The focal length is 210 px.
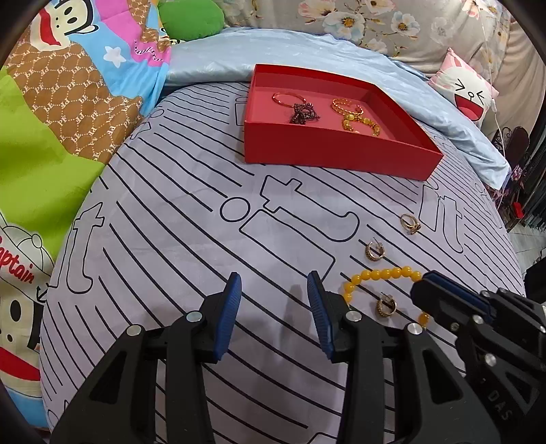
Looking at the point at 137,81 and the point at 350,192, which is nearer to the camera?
the point at 350,192

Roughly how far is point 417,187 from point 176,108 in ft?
1.219

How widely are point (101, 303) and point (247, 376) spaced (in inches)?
4.84

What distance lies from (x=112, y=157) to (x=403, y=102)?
1.809 ft

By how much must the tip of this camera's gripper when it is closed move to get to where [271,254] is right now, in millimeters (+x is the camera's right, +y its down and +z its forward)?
(-2, -11, 27)

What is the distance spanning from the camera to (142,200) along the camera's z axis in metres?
0.171

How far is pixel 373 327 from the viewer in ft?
0.222

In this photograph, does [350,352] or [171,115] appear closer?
[350,352]

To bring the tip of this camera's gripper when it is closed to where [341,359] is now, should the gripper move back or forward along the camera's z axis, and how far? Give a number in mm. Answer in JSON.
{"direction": "back", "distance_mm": 66}

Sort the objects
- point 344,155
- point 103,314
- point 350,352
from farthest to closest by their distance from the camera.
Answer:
1. point 344,155
2. point 103,314
3. point 350,352

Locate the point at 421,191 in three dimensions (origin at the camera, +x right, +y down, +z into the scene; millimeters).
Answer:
(189, -40, 219)

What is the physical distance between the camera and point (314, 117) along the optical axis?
0.903ft

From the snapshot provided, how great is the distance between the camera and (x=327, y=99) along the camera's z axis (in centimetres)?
33.4

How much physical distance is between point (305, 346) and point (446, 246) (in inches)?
7.47

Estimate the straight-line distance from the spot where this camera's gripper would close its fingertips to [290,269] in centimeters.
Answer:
2.5

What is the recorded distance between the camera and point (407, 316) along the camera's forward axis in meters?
0.135

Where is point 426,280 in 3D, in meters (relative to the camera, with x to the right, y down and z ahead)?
(0.090, 0.034, 0.097)

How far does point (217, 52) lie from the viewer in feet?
1.266

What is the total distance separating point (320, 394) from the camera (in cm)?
10.2

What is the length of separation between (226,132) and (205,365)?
0.243m

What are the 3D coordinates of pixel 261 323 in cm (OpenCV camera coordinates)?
(-0.8, 6.7, 12.8)

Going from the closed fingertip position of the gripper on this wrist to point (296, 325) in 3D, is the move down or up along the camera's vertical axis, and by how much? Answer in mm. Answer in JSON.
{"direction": "down", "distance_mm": 35}

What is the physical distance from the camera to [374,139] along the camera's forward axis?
180mm

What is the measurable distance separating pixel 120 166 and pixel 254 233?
184mm

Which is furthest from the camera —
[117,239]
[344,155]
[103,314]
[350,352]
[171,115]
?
[171,115]

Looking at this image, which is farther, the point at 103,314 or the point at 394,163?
the point at 394,163

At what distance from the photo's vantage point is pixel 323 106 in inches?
12.33
